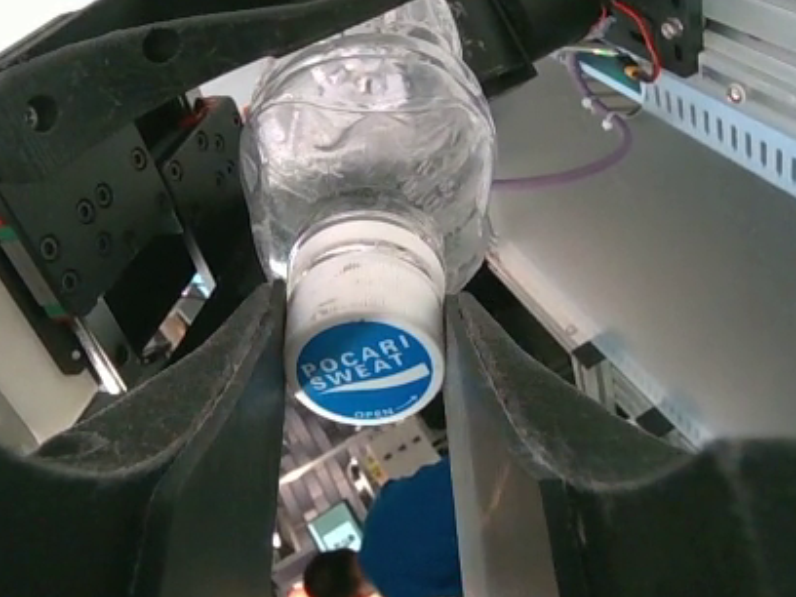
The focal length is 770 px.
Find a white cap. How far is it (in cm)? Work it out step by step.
Pixel: (365, 283)
Edge pixels: (364, 219), (364, 424)
Apparent size = 424 - 219 = 205 px
True size: about 3.7 cm
Depth = focal length * true size / apparent size = 770 * 3.7 / 205 = 13.9 cm
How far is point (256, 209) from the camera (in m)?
0.186
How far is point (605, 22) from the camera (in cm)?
48.9
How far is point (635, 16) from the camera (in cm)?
45.5
